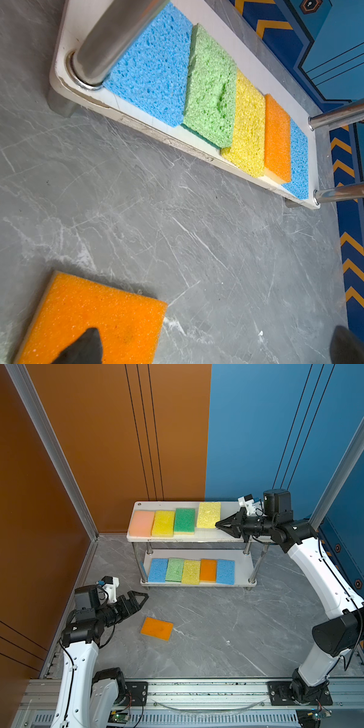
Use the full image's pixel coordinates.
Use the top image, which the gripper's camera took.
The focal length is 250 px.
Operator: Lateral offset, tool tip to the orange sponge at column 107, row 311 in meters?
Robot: 0.097 m left, more or less.
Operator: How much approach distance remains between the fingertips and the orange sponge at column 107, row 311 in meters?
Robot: Close to 0.101 m.
